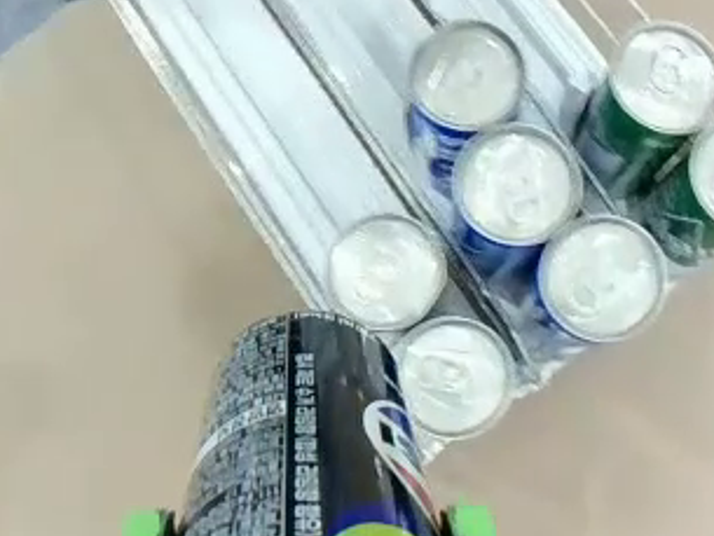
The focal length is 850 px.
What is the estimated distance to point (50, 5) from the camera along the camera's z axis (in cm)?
153.3

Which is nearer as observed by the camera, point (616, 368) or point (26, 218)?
point (616, 368)

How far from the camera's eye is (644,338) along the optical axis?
1.523 feet

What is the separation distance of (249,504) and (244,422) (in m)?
0.029

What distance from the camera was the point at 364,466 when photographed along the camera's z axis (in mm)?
139

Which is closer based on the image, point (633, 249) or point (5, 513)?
point (633, 249)

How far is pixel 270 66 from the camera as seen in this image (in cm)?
50.8

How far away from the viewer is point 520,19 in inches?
19.31

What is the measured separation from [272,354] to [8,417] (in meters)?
0.387

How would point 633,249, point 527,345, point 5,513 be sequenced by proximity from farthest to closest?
point 5,513
point 527,345
point 633,249

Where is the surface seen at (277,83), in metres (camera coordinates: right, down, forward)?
(-0.048, -0.113, 0.506)

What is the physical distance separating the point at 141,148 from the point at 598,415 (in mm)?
319

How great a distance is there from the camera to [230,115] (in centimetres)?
50.6

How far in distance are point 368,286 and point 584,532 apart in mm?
211

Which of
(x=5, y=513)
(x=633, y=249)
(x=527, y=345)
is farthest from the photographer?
(x=5, y=513)

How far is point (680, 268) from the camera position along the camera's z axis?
441mm

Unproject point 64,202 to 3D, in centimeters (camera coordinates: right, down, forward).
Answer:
(-18.6, -4.2, 51.4)

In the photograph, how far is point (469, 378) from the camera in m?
0.349

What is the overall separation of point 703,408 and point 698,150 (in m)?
0.186

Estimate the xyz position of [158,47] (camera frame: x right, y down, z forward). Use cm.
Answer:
(-12.7, -14.3, 52.1)

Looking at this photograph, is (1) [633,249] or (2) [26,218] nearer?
(1) [633,249]

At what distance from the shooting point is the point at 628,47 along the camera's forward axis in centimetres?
34.6

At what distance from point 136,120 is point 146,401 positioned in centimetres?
17.6
